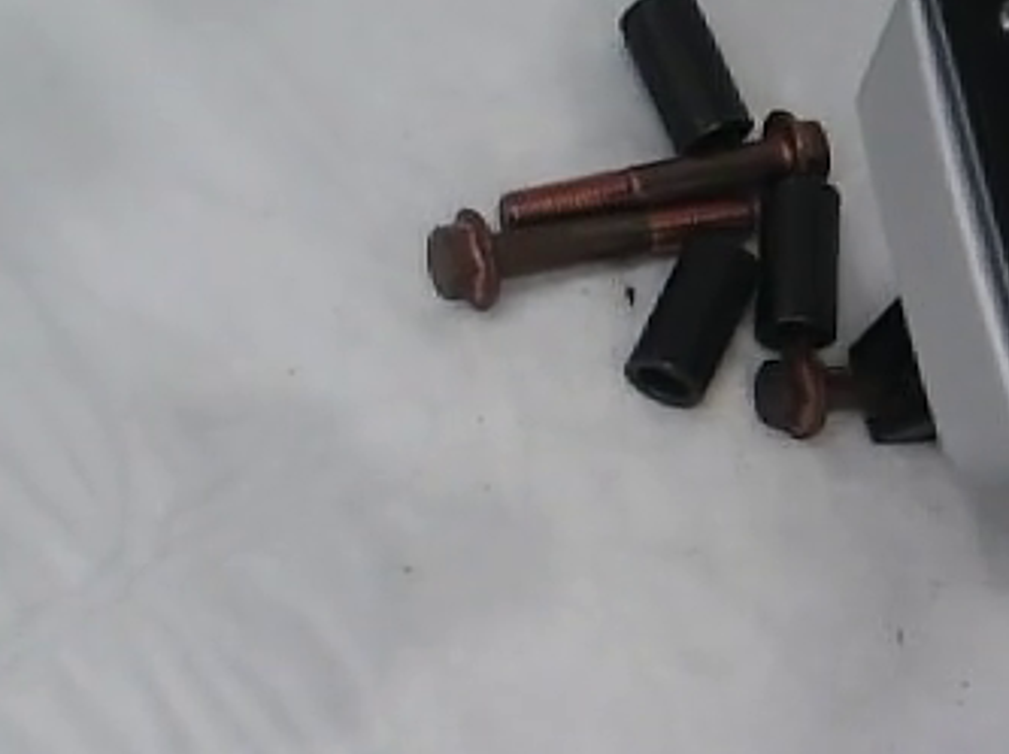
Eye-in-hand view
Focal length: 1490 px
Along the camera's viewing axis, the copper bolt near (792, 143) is 32.6 cm out.
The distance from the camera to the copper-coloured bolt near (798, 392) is 31.5 cm.
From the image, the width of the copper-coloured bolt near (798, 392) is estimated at 1.9 cm.
